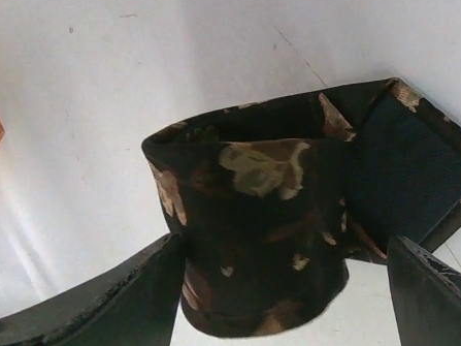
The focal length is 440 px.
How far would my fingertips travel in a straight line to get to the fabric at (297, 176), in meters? 0.024
